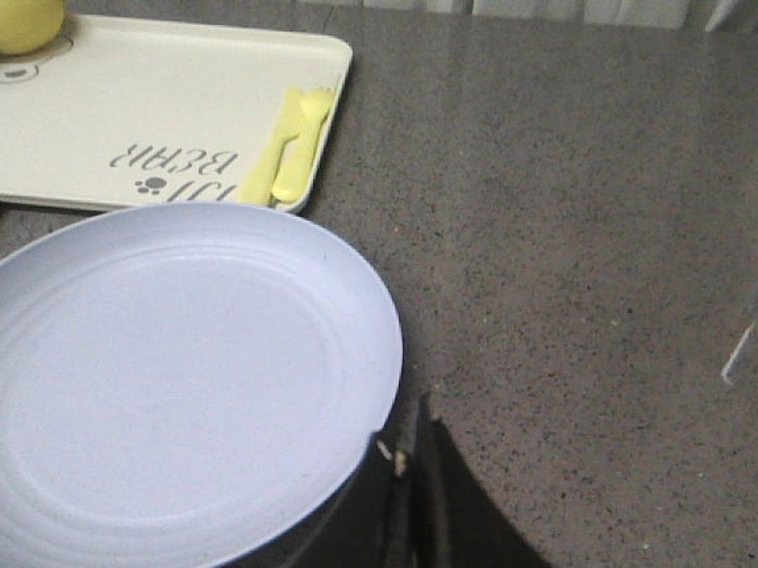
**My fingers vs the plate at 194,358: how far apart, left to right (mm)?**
left by 111

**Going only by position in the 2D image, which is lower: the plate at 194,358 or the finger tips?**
the finger tips

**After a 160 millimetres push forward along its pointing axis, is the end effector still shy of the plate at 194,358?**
yes

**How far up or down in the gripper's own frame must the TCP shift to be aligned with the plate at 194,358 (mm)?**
down by 76

